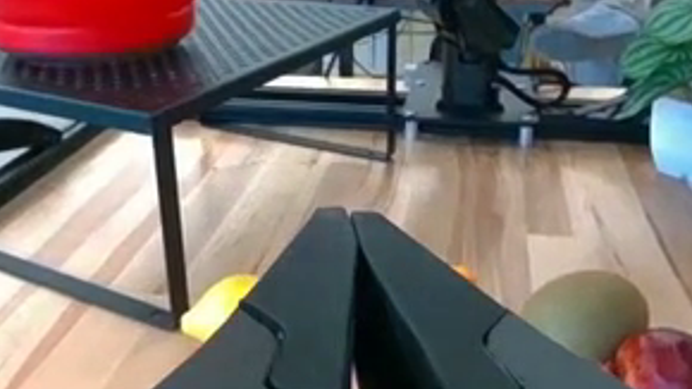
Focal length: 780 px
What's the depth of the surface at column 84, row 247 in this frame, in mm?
approximately 560 millimetres
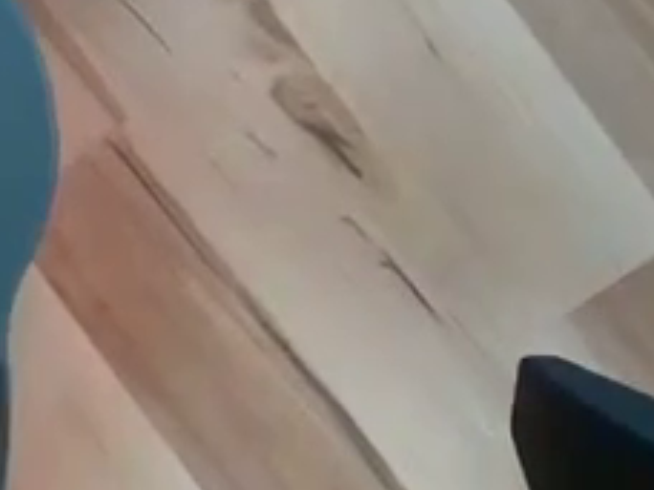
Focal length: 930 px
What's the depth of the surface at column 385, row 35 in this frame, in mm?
approximately 228 millimetres
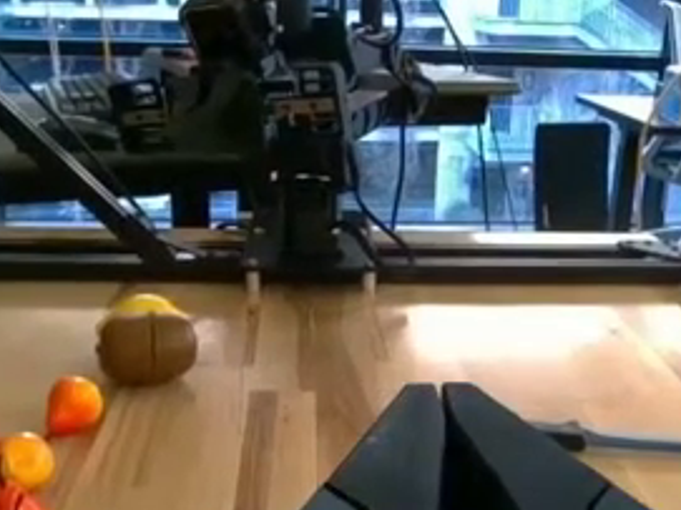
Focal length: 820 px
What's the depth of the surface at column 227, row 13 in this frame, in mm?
approximately 595 millimetres
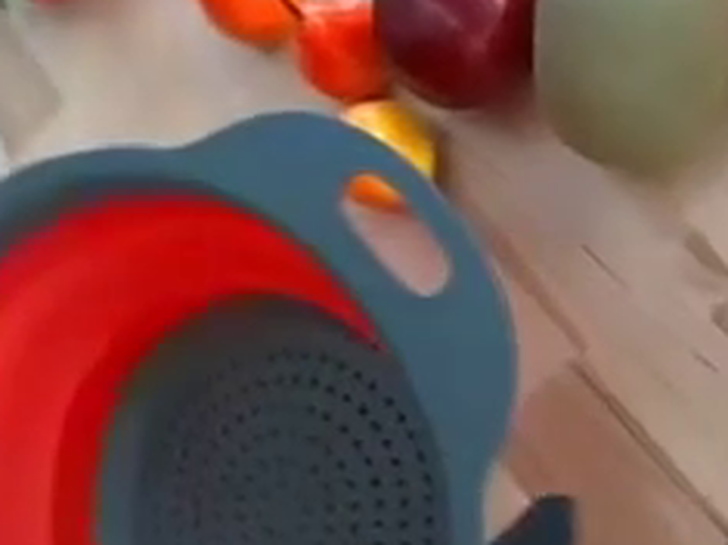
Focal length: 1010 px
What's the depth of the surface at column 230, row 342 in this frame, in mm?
approximately 338 millimetres
